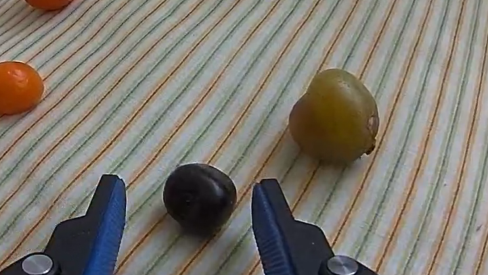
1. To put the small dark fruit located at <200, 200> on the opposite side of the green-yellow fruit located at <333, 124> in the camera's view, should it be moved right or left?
right
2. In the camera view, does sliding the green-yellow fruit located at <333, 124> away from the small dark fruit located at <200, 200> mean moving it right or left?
right
